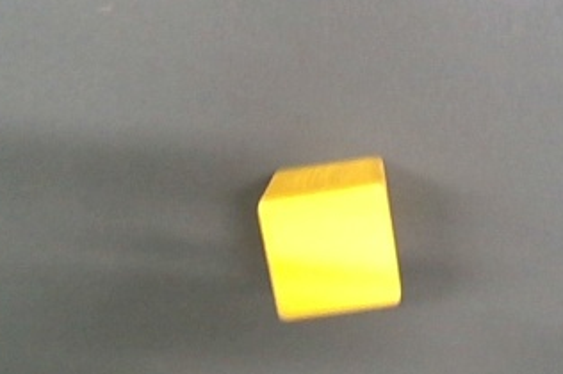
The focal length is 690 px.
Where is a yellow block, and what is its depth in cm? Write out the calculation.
Position in the image: (326, 212)
Edges: (265, 248), (392, 230)
Size in the image = √((392 - 265)² + (248 - 230)²) = 128 px
Actual size ≈ 4.9 cm
Depth = focal length × actual size / size in the image = 690 × 4.9 / 128 = 26.4 cm
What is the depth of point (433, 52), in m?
0.302
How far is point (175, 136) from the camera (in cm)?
31.0
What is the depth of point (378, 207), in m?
0.265
